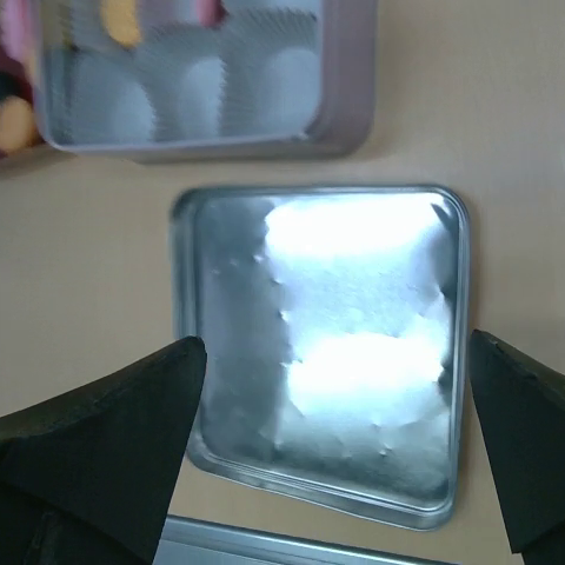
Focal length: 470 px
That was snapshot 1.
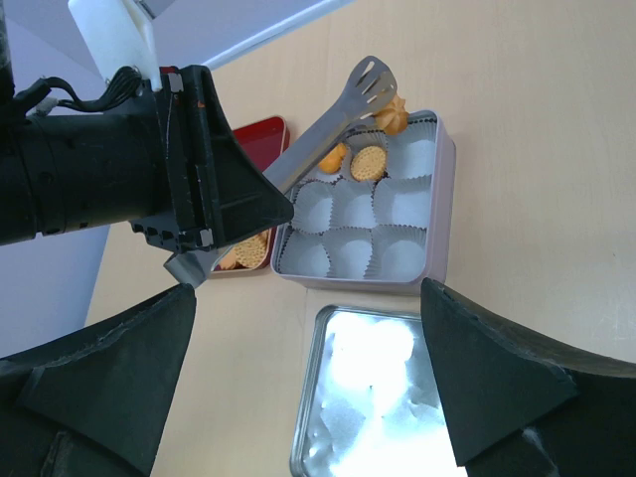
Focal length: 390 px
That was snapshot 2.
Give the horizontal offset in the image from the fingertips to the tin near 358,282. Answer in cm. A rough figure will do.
Right: 4 centimeters.
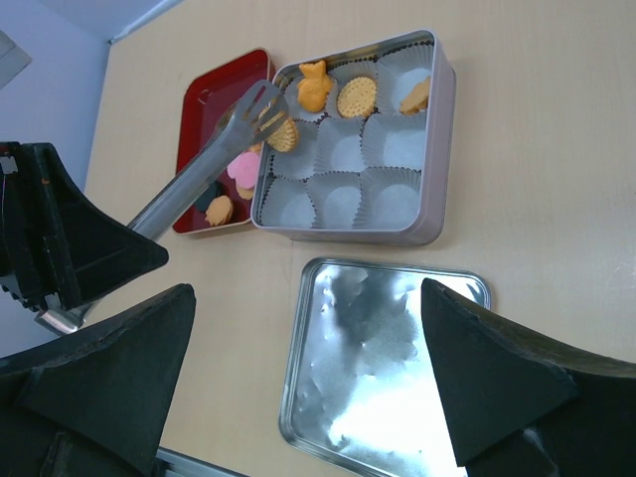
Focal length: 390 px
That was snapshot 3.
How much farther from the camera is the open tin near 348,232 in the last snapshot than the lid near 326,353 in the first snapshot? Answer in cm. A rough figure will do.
7 centimeters.
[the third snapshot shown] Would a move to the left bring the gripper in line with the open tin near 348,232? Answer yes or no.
No.
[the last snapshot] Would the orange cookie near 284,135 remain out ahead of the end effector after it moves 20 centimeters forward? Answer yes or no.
Yes.
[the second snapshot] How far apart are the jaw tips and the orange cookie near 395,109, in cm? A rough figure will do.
27 centimeters.
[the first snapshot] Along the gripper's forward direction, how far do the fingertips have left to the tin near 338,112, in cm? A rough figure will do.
11 centimeters.
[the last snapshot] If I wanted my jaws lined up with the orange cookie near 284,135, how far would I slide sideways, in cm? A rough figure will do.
Left: 3 centimeters.
